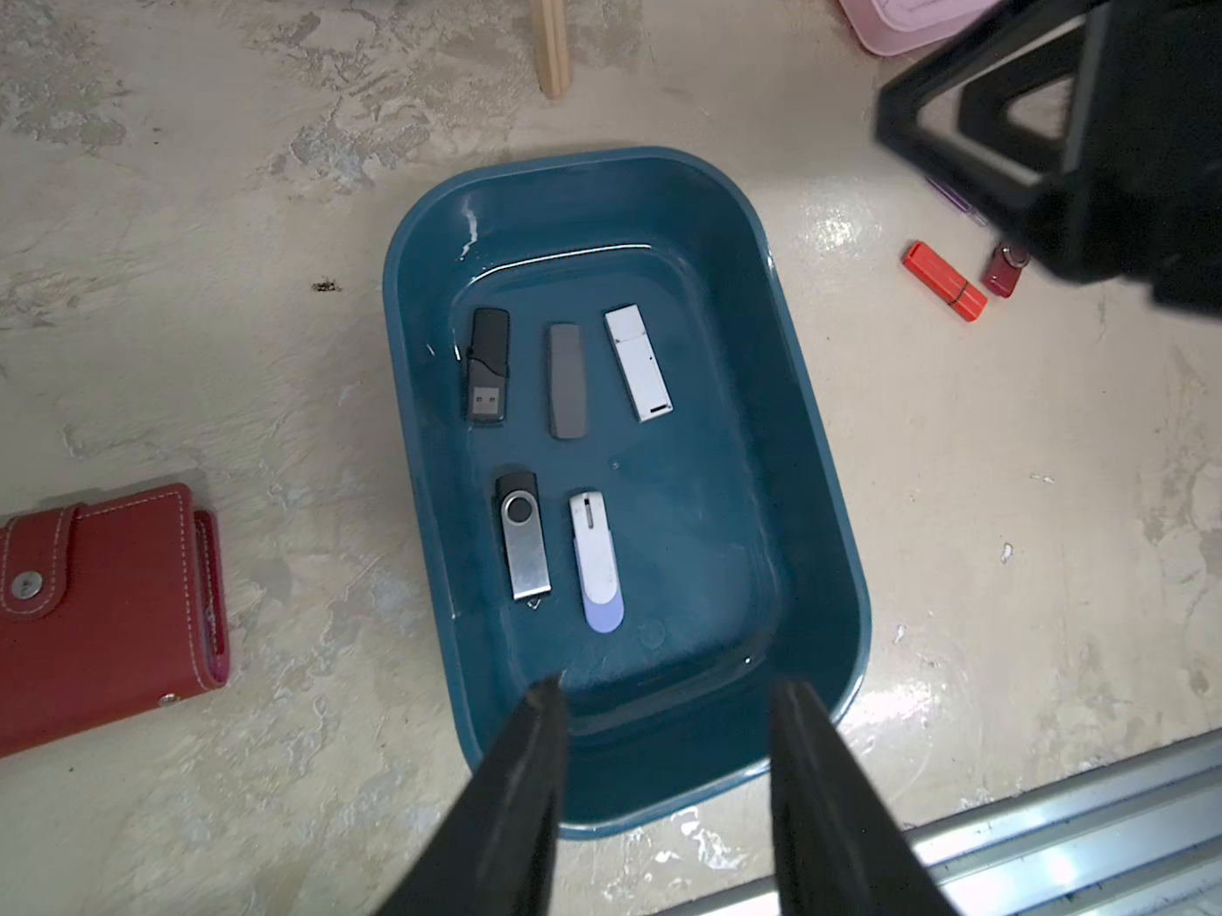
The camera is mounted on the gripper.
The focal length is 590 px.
the shallow teal plastic storage box est. width: 160 mm
estimated depth of the red wallet: 220 mm
the red wallet at (48, 624) / the shallow teal plastic storage box at (568, 237) distance: 251 mm
